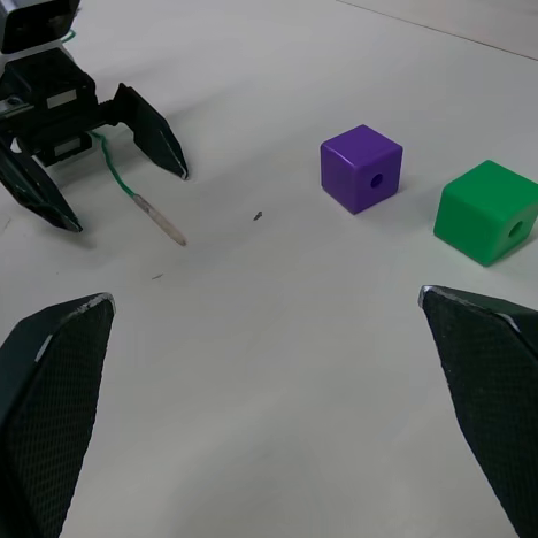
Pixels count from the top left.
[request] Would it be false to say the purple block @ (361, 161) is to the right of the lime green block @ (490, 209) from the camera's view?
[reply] yes
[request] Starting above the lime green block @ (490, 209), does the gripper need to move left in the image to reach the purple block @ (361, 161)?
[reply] yes
